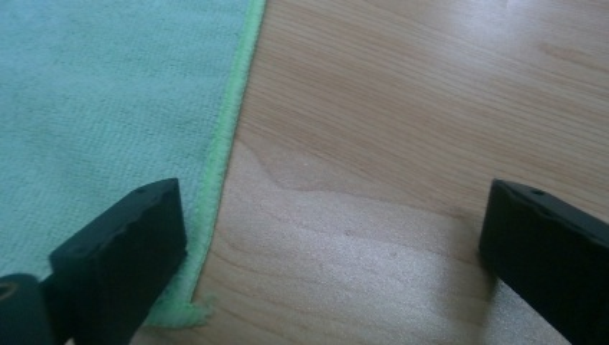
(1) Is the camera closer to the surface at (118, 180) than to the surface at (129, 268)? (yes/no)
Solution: No
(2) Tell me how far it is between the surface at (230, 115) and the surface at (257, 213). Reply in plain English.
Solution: In the real scene, the surface at (230, 115) and the surface at (257, 213) are separated by 42 mm, point to point.
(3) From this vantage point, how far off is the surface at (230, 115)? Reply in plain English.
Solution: In this image, the depth of the surface at (230, 115) is roughly 120 mm.
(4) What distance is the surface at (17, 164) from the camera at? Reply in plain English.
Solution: The surface at (17, 164) has a depth from the camera of 112 mm.
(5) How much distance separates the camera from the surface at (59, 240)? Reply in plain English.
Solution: The estimated depth of the surface at (59, 240) from the camera is 98 mm.
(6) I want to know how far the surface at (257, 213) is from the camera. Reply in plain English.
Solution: In this image, the depth of the surface at (257, 213) is roughly 103 mm.
